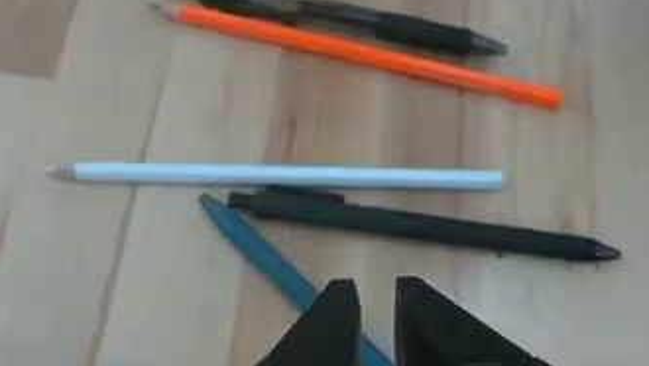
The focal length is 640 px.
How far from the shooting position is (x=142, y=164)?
23.9 centimetres

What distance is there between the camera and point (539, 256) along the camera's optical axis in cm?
24.2

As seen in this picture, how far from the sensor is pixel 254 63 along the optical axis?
10.33 inches

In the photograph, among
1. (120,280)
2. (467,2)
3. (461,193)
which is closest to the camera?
(120,280)

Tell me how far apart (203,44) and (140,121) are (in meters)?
0.042

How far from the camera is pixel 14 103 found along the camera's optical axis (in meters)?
0.249

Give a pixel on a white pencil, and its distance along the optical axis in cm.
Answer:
[284, 176], 24.1 cm

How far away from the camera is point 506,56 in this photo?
27.3 cm

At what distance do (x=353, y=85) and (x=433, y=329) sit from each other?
0.618 feet

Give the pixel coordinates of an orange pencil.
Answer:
[362, 52]

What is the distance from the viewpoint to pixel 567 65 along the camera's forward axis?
273 millimetres

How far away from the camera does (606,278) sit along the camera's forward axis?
241 mm

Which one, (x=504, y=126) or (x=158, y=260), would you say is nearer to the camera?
(x=158, y=260)

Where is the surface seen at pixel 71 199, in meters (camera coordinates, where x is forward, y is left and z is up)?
(0.236, 0.095, -0.006)

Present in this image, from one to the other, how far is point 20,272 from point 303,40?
140 mm

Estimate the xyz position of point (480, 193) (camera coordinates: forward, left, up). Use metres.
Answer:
(0.249, -0.061, -0.004)

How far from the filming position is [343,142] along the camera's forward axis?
253mm

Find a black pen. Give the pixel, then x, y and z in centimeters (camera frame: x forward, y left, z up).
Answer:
(335,16), at (26.9, -0.4, 7.0)

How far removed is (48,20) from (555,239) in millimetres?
221

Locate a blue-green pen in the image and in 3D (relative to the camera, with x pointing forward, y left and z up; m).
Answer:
(272,276), at (0.227, 0.019, -0.033)
